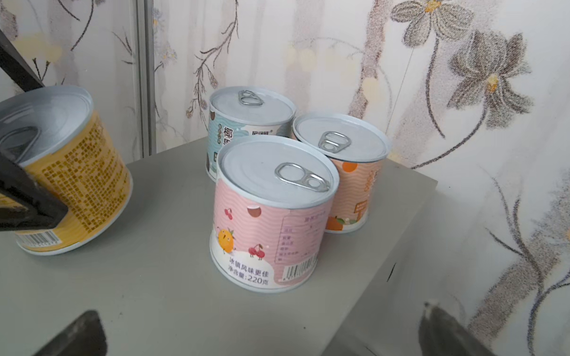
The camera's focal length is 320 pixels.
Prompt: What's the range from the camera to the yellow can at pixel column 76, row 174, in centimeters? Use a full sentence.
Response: The range from the camera to the yellow can at pixel column 76, row 174 is 16.4 cm.

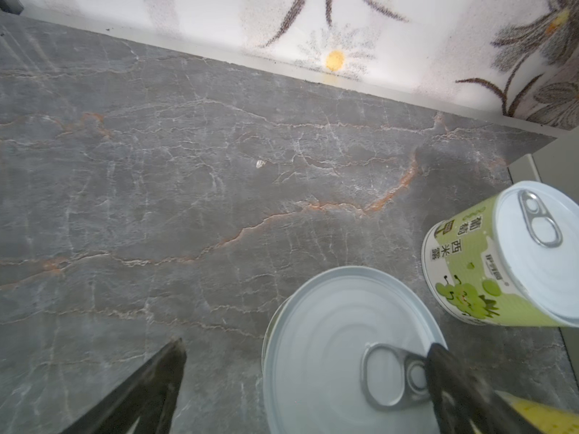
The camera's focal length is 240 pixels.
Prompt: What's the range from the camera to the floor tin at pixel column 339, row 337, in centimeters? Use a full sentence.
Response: The range from the camera to the floor tin at pixel column 339, row 337 is 9.5 cm.

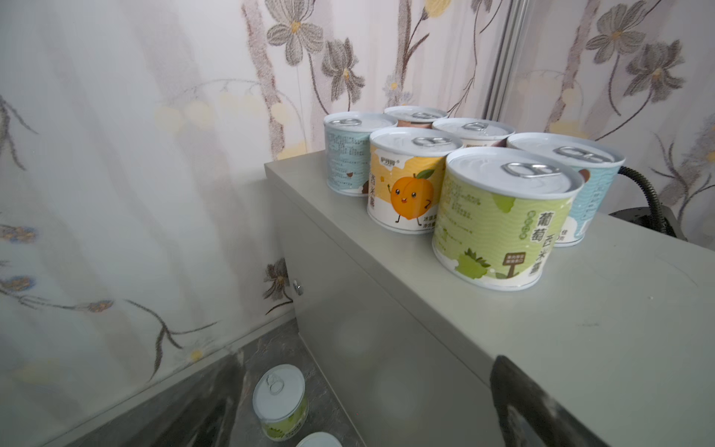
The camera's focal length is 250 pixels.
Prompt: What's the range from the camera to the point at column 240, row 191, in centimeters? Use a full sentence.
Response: The range from the camera to the point at column 240, row 191 is 43.1 cm.

